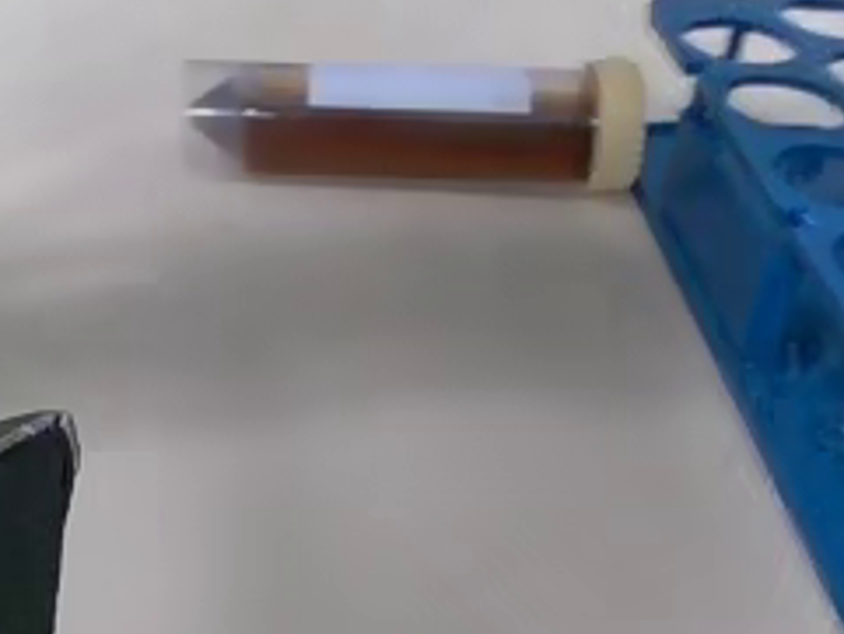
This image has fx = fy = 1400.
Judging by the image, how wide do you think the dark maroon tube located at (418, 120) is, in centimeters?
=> The dark maroon tube located at (418, 120) is approximately 2.8 cm in width.
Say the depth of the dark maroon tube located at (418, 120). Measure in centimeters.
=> In this image, the depth of the dark maroon tube located at (418, 120) is roughly 33.4 cm.
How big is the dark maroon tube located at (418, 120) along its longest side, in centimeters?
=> The span of the dark maroon tube located at (418, 120) along its longest direction is 10.6 cm.
